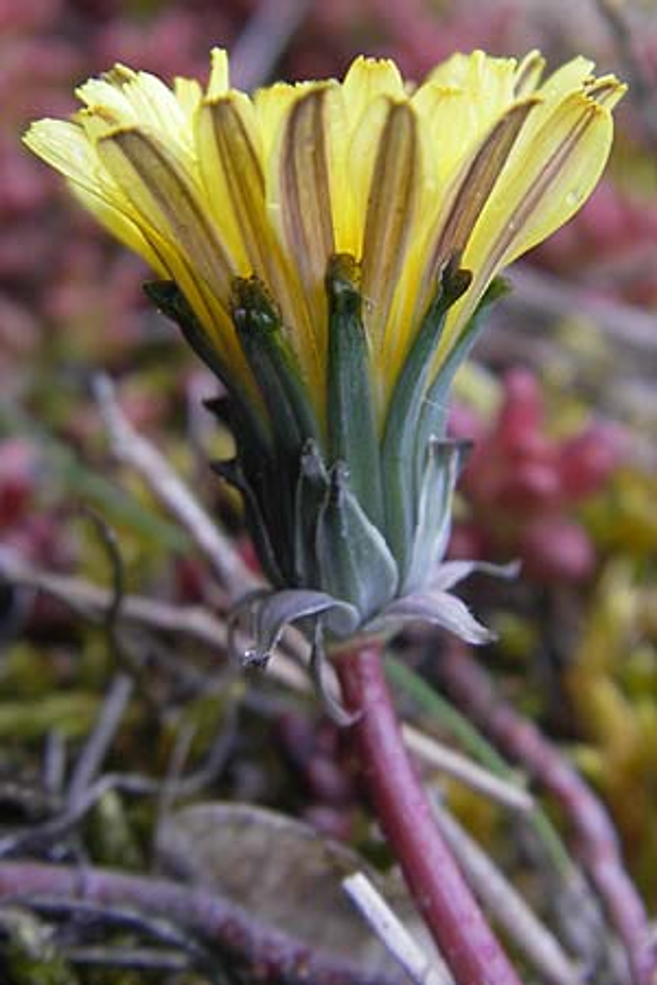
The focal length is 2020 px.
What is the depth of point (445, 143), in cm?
7.2
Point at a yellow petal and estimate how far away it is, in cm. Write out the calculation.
Position in the image: (535, 195)
Edges: (439, 360), (598, 106)
Size in the image = sqrt((598 - 439)**2 + (360 - 106)**2) = 300 px
Actual size ~ 1.1 cm
Distance from the camera = focal length * actual size / size in the image = 2020 * 1.1 / 300 = 7.4 cm
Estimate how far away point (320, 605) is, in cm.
7.8
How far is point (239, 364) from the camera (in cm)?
7.8
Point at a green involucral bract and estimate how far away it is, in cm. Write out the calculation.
Position in the image: (344, 469)
Edges: (331, 259), (366, 631)
Size in the image = sqrt((366 - 331)**2 + (631 - 259)**2) = 374 px
Actual size ~ 1.4 cm
Distance from the camera = focal length * actual size / size in the image = 2020 * 1.4 / 374 = 7.6 cm
